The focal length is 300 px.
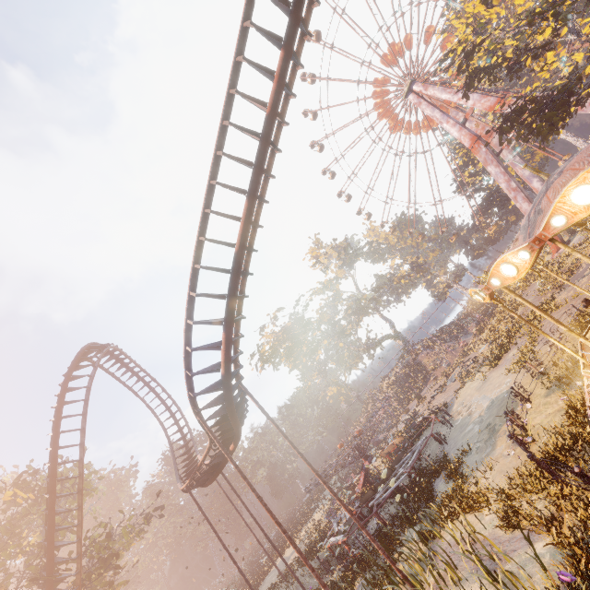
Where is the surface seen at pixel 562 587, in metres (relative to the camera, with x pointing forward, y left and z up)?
(5.40, -4.90, -5.36)

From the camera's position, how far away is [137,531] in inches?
984

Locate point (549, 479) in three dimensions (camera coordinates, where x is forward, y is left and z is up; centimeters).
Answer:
(872, -753, -546)

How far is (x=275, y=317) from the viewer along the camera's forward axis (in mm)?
50281

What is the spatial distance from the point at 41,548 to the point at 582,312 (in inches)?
1363

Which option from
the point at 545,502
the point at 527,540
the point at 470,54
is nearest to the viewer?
the point at 527,540

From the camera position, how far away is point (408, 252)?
75688mm

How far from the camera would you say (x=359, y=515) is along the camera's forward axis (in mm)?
21969

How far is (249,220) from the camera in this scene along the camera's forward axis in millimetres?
9867

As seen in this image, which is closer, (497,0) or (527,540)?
(527,540)

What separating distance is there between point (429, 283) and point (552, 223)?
252 ft

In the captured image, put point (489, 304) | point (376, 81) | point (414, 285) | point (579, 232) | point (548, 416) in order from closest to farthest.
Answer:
1. point (548, 416)
2. point (579, 232)
3. point (376, 81)
4. point (489, 304)
5. point (414, 285)

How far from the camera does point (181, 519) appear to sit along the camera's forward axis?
2958 inches

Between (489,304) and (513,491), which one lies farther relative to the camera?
(489,304)

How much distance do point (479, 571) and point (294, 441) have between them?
77.4 m

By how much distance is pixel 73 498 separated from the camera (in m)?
23.0

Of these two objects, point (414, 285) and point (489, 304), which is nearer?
point (489, 304)

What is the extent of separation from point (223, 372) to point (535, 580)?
9.63m

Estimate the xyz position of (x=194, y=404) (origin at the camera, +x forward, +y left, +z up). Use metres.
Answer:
(11.50, 3.94, -4.26)

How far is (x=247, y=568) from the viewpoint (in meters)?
45.7

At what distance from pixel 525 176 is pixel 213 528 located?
169 ft

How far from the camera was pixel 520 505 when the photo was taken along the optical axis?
30.1ft

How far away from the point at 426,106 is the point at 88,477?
54174 mm
